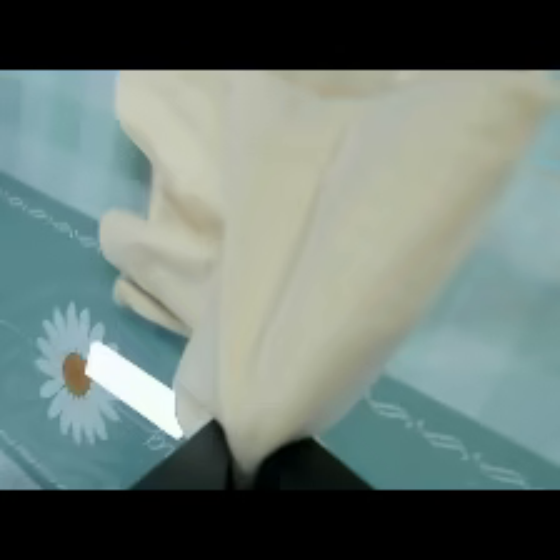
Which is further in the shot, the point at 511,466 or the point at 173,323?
the point at 173,323

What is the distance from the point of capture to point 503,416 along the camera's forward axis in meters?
0.303

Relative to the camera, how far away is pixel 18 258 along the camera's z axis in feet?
1.815

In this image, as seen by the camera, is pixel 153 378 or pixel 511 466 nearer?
pixel 511 466

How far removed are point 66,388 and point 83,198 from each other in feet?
0.586

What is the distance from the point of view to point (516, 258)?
0.941 ft

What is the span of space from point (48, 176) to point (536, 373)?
0.415m

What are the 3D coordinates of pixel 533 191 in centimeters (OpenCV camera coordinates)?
(14.0, -5.8, 27.8)

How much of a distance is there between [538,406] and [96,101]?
14.96 inches

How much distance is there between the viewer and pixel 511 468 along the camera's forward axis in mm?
308

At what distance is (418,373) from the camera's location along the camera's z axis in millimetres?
327

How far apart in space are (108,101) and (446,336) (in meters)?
0.310

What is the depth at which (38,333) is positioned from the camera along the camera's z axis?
0.550m

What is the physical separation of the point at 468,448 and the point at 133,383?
0.271 metres

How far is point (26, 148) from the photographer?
20.58 inches

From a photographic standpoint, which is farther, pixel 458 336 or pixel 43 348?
pixel 43 348

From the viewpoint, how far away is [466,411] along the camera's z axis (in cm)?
31.5

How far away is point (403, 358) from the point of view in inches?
13.03

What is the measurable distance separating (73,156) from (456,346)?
344 mm

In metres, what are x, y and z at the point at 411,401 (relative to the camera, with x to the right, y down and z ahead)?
(0.098, 0.053, 0.334)

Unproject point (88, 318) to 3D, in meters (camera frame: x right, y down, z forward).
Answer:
(-0.135, 0.007, 0.502)
